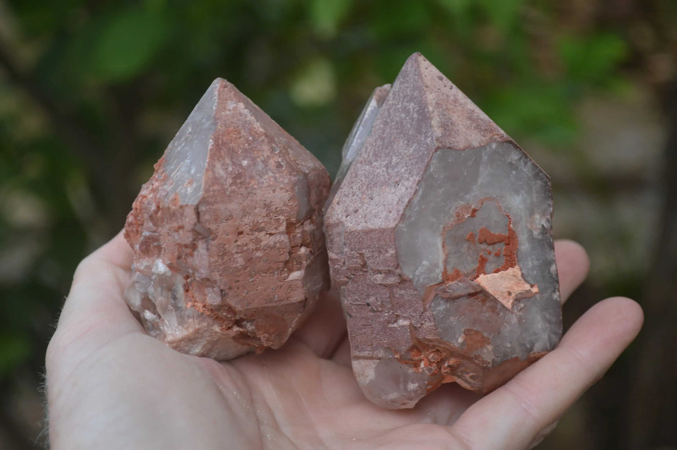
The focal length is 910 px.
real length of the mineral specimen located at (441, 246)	9 cm
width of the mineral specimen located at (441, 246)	6 cm
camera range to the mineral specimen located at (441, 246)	23 cm
